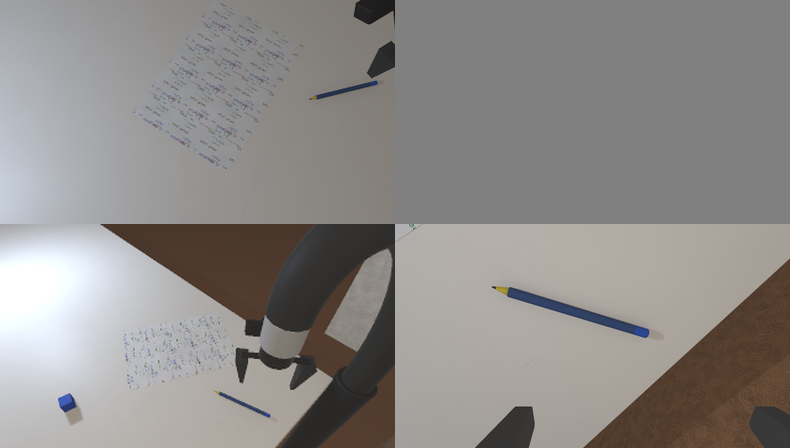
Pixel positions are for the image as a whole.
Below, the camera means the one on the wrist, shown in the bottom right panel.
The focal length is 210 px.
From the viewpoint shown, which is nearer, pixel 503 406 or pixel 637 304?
pixel 637 304

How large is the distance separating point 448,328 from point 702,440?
35.8 centimetres

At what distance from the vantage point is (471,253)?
0.163m

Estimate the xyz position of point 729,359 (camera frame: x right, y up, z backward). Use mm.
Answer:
(233, -40, -360)

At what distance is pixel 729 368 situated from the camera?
0.349 meters

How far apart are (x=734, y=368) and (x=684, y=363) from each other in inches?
4.26

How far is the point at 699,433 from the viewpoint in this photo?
32.7 cm

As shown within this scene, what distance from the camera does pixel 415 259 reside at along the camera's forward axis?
16.5 centimetres

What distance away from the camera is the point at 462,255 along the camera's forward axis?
164 mm

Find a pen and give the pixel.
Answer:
(573,311)

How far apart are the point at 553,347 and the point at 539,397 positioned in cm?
6.2

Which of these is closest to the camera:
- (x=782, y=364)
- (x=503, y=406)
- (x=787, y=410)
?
(x=503, y=406)

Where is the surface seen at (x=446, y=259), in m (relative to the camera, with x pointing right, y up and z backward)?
(-0.114, 0.059, -0.165)

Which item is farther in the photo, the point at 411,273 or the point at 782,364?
the point at 782,364

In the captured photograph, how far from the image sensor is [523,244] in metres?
0.161

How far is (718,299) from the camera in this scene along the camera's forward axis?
0.179 metres

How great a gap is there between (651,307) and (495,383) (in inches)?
6.65

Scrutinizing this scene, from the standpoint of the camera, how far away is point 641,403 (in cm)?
48.3
